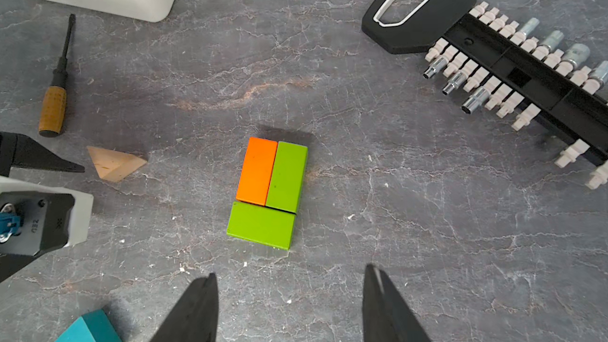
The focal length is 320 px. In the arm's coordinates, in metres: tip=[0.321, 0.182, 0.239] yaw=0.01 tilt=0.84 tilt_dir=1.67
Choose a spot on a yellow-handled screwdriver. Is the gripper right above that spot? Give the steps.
Yellow-handled screwdriver: pixel (57, 94)
Where the gripper would land: (309, 272)
Offset right in the image ≈ -0.293 m
Offset up in the image ≈ 0.179 m
Image right, in the arm's axes = (cos(yaw), sin(yaw)) = (cos(0.01), sin(0.01)) = (1.000, 0.010)
Image up, in the arm's axes = (-sin(yaw), cos(yaw)) = (-0.010, 1.000)
Move = offset right × image right + offset up × image up = -0.293 × (1.000, 0.010) + 0.179 × (-0.010, 1.000) = (-0.295, 0.176) m
Goal = tip + move = (0.321, 0.182) + (-0.295, 0.176) = (0.026, 0.358) m
Distance to move = √((-0.295)² + 0.176²) = 0.344 m
Lined up (within 0.02 m)? 0.344 ≥ 0.02, so no
